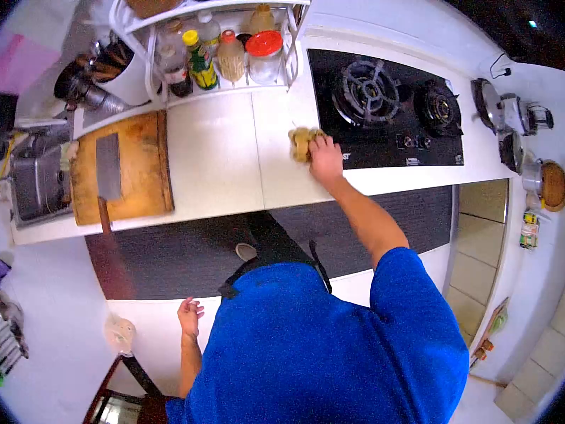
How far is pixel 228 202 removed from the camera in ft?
2.036

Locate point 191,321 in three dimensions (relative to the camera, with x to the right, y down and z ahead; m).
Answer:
(-0.270, 0.328, 0.551)

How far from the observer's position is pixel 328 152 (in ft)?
1.858

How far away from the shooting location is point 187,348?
0.458 metres

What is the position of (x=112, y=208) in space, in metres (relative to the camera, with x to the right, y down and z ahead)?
(-0.536, -0.010, 0.532)

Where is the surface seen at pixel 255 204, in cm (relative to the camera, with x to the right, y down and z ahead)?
(-7.9, -2.2, 63.7)

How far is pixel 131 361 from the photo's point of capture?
4.336 ft

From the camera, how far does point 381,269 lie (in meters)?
0.306

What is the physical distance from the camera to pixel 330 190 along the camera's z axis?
1.760 feet

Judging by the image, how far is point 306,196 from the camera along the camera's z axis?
65.8 cm

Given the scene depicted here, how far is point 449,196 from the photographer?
1692mm

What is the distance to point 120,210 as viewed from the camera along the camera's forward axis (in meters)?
0.539
